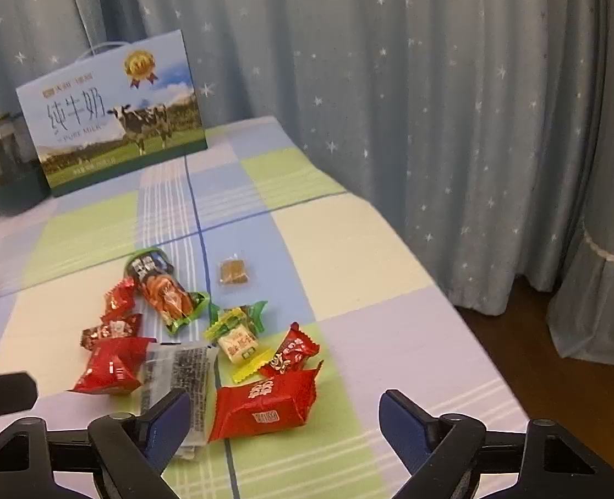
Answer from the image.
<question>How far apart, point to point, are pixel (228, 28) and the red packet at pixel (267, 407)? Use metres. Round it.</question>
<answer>0.76 metres</answer>
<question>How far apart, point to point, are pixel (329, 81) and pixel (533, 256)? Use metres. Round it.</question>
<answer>0.96 metres</answer>
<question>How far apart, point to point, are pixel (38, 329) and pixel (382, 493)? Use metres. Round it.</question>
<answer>0.33 metres</answer>
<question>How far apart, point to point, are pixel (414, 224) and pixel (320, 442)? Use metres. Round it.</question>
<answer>1.05 metres</answer>
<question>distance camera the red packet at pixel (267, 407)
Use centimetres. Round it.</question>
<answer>21 centimetres</answer>
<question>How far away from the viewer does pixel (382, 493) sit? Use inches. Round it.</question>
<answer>7 inches</answer>
